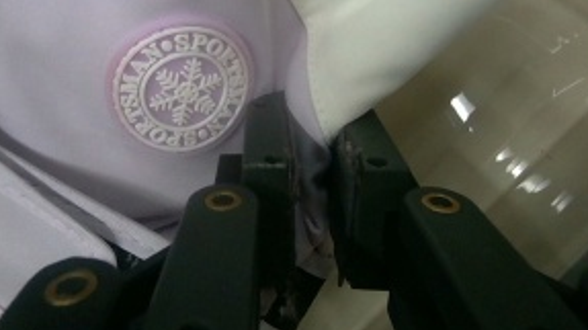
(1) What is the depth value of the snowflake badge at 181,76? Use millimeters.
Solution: The snowflake badge at 181,76 appears at a camera distance of 82 millimeters.
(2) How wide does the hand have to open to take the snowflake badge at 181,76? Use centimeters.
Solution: The span of the snowflake badge at 181,76 from edge to edge is 2.6 centimeters.
